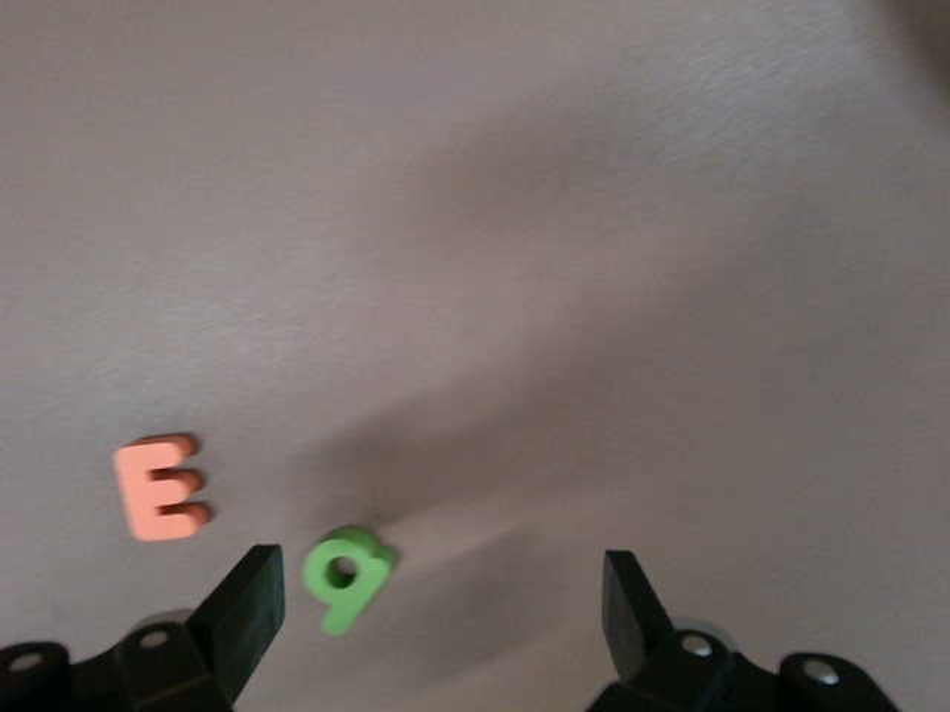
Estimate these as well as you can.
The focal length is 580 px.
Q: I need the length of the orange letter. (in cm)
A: 3.2 cm
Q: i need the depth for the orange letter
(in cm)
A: 17.6 cm
